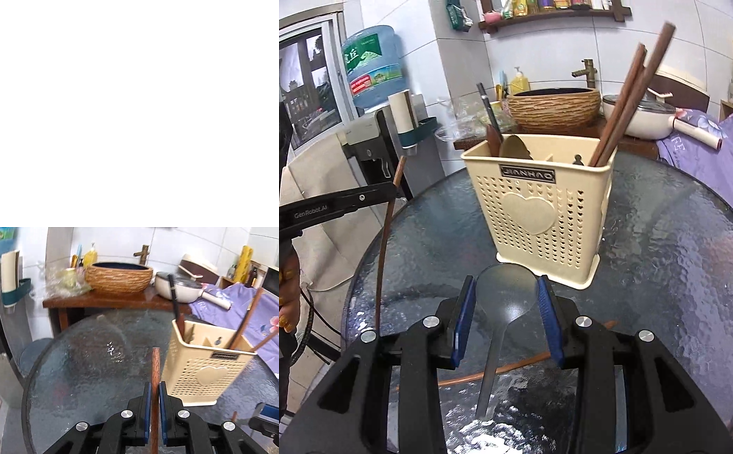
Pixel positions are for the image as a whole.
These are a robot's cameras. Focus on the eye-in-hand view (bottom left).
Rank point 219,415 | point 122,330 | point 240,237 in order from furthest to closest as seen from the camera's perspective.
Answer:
1. point 240,237
2. point 122,330
3. point 219,415

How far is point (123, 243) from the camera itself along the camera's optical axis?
2.892 feet

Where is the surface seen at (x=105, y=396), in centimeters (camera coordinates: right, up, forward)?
(-6.9, -10.9, 26.9)

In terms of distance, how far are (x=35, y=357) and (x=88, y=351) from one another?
1.681 feet

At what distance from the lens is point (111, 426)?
0.217ft

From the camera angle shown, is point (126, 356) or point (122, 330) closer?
point (126, 356)

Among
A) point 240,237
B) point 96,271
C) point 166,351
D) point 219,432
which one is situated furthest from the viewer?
point 240,237

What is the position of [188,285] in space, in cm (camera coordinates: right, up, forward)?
(24.7, 29.1, 69.4)

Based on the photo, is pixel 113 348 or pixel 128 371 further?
pixel 113 348

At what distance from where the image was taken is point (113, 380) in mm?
305

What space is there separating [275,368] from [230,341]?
534 millimetres

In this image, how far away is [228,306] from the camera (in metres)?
0.67

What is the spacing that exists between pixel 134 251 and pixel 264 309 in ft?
3.20

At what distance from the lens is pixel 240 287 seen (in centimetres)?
86.4

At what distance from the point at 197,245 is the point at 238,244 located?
44.5cm

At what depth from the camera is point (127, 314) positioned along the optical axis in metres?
0.57

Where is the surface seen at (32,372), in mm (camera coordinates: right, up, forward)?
(-262, -72, 278)

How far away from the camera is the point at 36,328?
73.9 cm

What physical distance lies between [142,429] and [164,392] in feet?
0.13

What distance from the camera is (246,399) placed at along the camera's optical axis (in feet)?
0.93

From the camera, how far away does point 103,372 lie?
318mm

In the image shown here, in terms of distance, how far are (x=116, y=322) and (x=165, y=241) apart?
2.678 feet

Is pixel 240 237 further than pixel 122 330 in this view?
Yes
